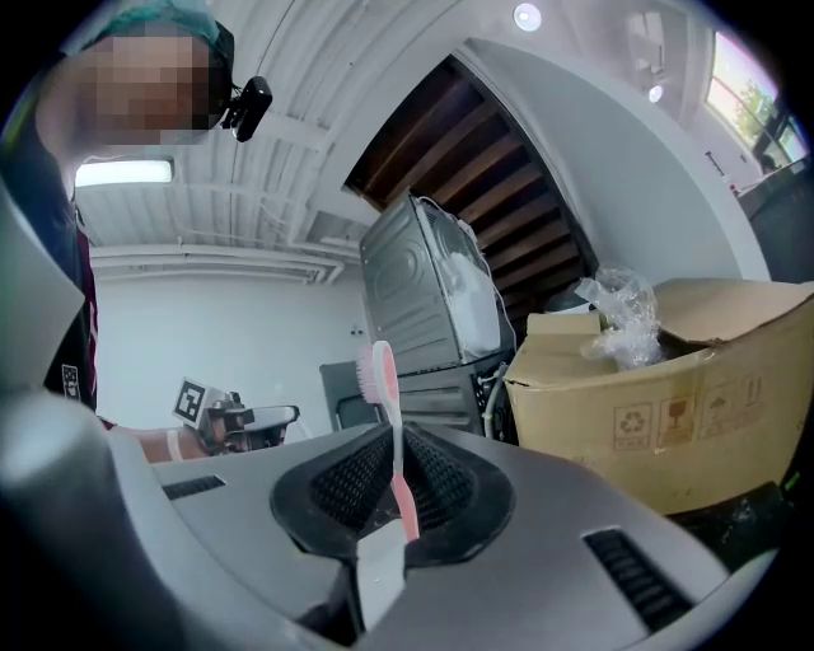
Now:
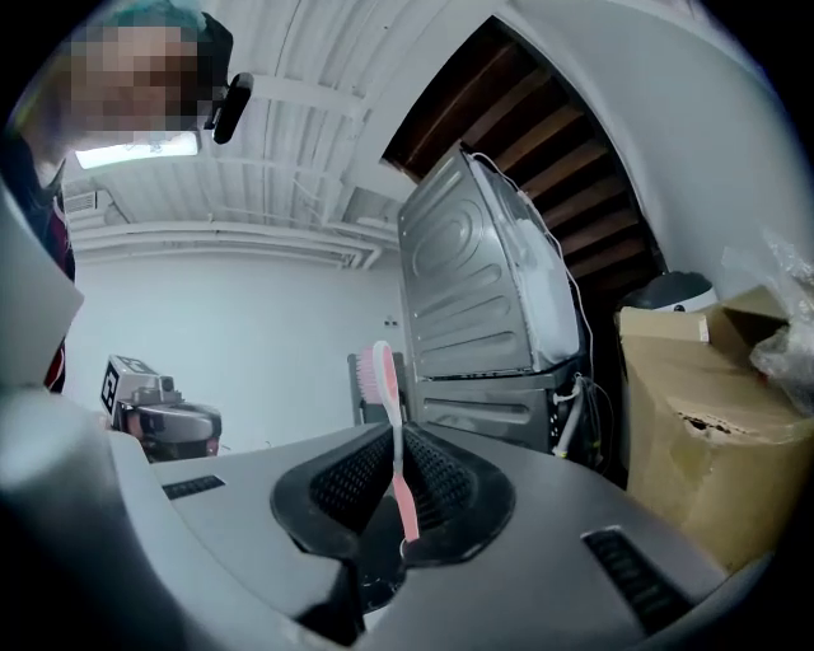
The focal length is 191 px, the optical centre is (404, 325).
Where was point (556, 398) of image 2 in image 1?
[480, 380]
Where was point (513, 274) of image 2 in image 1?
[445, 298]
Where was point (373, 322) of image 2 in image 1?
[338, 333]
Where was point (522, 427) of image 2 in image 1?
[459, 401]
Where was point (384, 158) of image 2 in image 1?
[346, 185]
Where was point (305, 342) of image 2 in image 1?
[278, 358]
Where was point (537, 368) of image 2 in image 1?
[464, 361]
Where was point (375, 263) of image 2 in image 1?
[338, 278]
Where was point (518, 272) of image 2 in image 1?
[448, 296]
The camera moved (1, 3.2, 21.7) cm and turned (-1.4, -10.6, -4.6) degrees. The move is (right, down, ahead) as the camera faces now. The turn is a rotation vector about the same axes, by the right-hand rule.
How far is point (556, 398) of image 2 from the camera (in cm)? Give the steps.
In image 1: (480, 380)
Lens distortion: too large to triangulate
Depth by eye ≈ 36.4 cm
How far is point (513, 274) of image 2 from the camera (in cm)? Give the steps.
In image 1: (445, 298)
Lens distortion: too large to triangulate
Depth by eye ≈ 44.7 cm
